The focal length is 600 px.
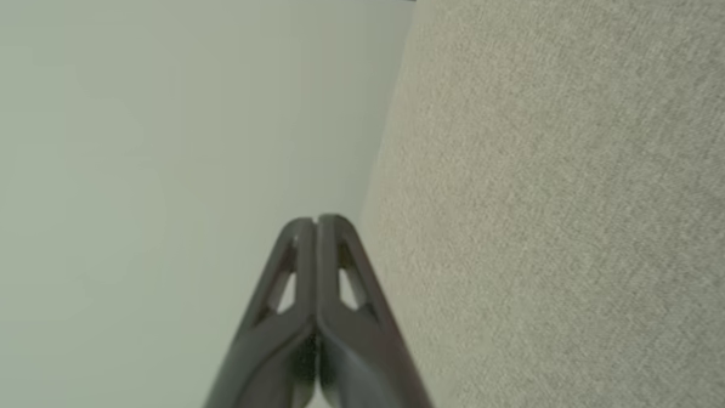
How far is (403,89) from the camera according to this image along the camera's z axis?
443 millimetres

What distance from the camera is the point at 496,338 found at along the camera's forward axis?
10.89 inches

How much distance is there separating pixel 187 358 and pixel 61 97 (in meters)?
0.52

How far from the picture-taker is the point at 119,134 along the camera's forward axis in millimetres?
785

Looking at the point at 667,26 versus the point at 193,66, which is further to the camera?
the point at 193,66

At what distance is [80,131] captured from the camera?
774mm

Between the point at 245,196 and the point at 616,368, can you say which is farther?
the point at 245,196

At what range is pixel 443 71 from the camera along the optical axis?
1.174 feet

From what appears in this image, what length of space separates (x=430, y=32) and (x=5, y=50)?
1.902 ft

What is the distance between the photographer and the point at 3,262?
2.864 feet

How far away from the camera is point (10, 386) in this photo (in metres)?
1.02

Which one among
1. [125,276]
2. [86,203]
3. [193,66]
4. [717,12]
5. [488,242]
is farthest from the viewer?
[125,276]

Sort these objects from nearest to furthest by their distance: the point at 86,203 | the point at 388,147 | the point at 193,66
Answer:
the point at 388,147
the point at 193,66
the point at 86,203

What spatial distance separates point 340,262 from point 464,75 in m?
0.25

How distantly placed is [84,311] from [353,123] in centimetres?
54.3

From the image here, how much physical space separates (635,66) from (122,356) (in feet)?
3.31

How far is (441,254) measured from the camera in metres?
0.34

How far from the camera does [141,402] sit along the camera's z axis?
1089 millimetres

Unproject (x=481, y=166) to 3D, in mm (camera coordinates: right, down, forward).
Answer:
(57, -18, 298)

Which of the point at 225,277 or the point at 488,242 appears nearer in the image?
the point at 488,242

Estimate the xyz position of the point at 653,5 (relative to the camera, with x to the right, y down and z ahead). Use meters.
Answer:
(0.091, -0.062, 0.196)

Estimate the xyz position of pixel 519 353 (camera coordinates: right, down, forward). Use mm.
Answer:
(65, 62, 259)

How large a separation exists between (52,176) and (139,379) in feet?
1.43
